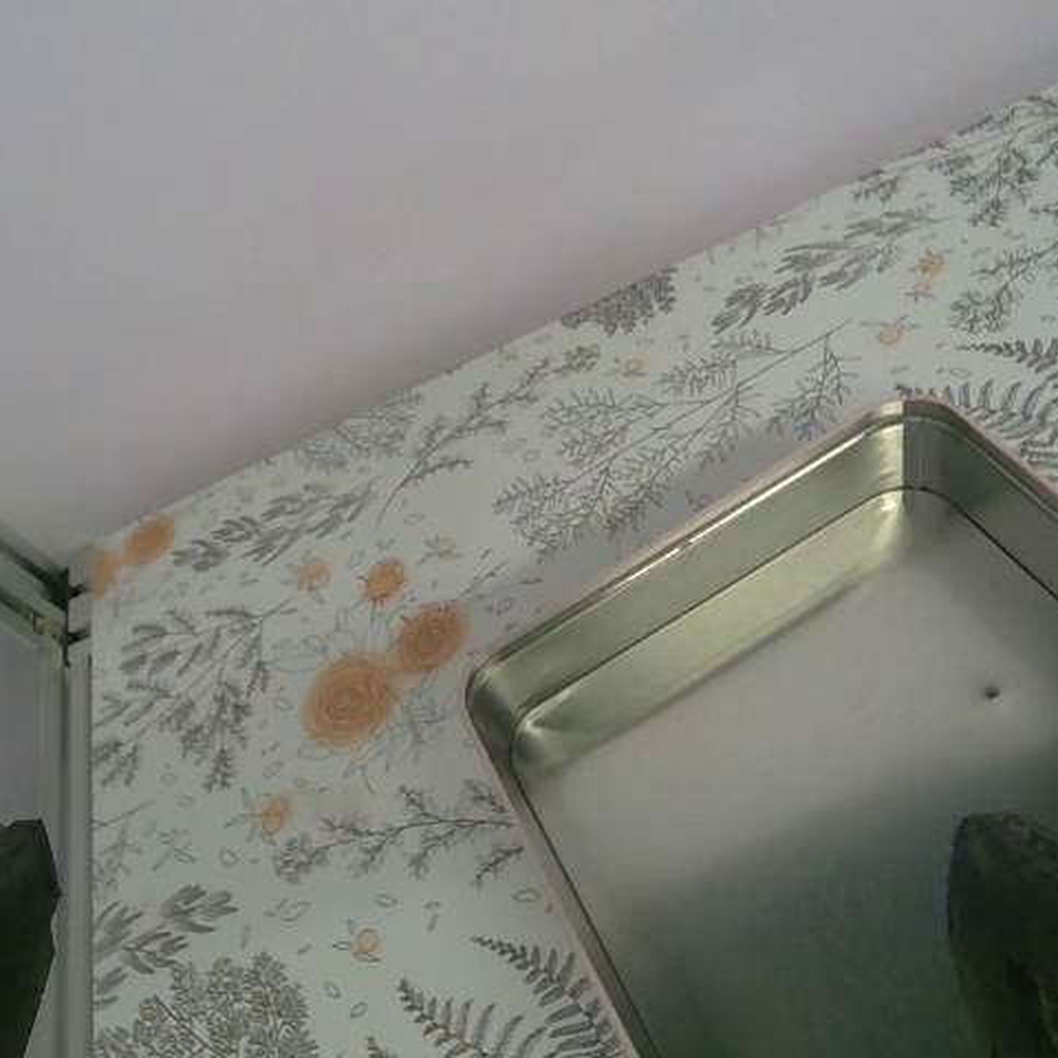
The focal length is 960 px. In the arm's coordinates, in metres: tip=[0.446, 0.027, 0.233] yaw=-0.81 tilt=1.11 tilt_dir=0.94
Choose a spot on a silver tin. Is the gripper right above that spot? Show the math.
Silver tin: at (907, 728)
Where the gripper would land: below the image
Offset right in the image ≈ 0.062 m
Offset up in the image ≈ 0.100 m
Image right, in the arm's axes = (cos(yaw), sin(yaw)) = (cos(-0.81), sin(-0.81)) = (0.689, -0.724)
Image up, in the arm's axes = (-sin(yaw), cos(yaw)) = (0.724, 0.689)
Move = offset right × image right + offset up × image up = 0.062 × (0.689, -0.724) + 0.100 × (0.724, 0.689) = (0.115, 0.024) m
New position = tip + move = (0.446, 0.027) + (0.115, 0.024) = (0.561, 0.051) m
Length of the move = √(0.115² + 0.024²) = 0.117 m
Lined up (within 0.02 m)? 0.117 ≥ 0.02, so no
